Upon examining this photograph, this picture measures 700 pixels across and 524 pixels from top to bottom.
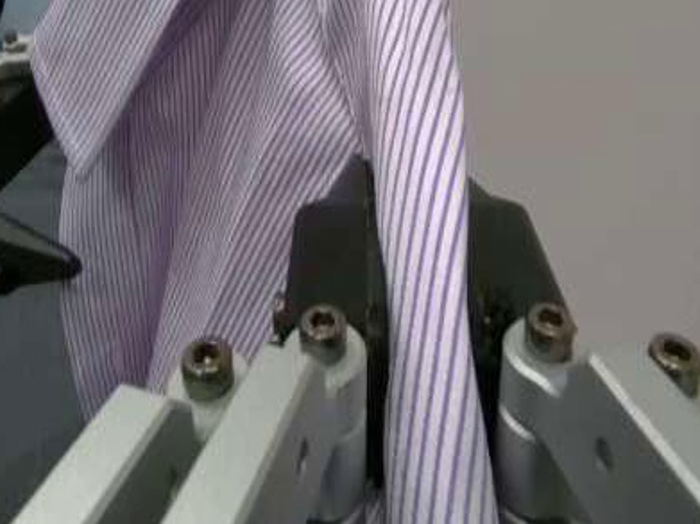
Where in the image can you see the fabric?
[385, 40]

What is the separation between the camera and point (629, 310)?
0.64 m

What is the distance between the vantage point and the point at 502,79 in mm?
684

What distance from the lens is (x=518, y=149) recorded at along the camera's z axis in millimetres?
685

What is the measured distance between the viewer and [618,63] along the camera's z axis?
60.8 cm

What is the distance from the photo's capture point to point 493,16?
2.222ft

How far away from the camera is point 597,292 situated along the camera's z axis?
2.159 ft
